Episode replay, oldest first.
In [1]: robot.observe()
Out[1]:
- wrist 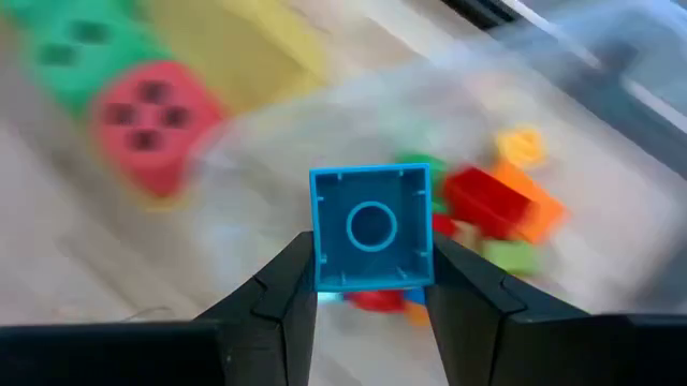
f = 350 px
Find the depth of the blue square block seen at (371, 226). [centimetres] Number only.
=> 9.7
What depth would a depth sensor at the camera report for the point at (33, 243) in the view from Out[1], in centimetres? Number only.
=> 33.0
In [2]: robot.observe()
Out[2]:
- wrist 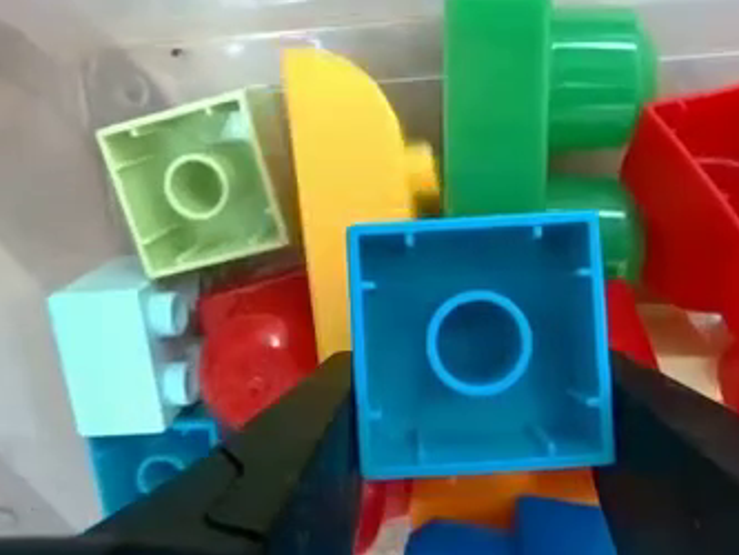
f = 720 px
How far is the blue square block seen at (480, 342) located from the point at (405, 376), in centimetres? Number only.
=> 1.1
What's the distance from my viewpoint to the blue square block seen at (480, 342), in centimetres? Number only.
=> 9.6
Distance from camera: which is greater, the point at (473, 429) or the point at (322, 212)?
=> point at (322, 212)
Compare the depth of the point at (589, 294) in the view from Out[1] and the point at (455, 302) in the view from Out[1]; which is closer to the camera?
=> point at (455, 302) in the view from Out[1]
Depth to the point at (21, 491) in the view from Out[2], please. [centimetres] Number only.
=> 20.5
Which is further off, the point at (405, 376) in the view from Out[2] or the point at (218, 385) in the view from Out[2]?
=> point at (218, 385) in the view from Out[2]
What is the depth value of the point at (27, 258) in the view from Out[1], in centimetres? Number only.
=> 33.0
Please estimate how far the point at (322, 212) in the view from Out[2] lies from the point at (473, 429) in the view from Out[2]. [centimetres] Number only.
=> 5.4
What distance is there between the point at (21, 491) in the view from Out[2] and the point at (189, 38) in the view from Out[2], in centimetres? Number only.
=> 13.2
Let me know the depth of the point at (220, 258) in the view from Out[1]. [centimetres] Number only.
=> 31.8
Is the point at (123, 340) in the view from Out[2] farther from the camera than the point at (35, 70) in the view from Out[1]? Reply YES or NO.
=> NO
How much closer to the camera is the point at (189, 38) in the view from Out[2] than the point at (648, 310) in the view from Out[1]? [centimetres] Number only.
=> 12.8
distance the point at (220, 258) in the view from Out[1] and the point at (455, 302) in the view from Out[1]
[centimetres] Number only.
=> 27.8
